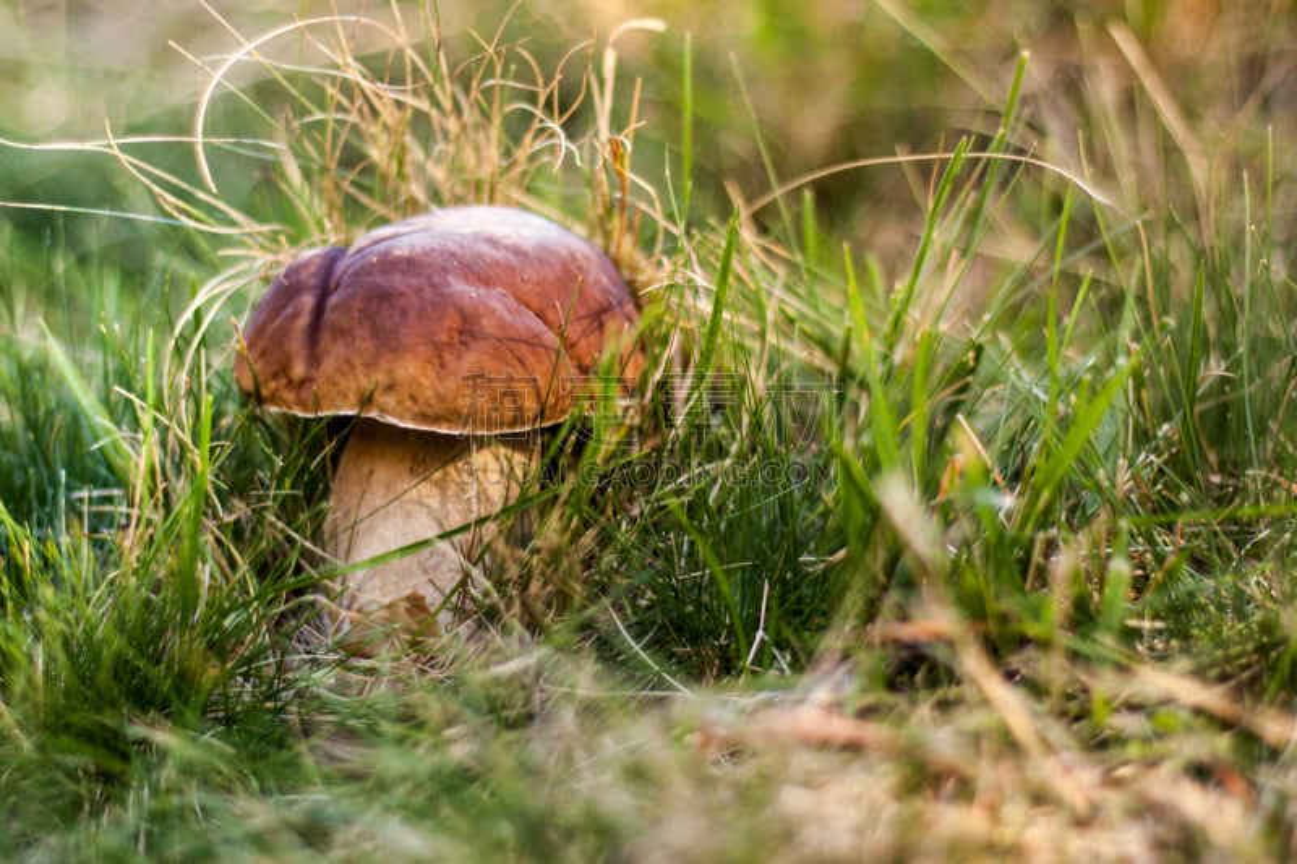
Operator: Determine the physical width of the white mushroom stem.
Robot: 0.042 meters
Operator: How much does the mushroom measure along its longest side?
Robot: 0.107 meters
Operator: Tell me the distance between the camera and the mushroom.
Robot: 0.328 meters
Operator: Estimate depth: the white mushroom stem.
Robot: 0.363 meters
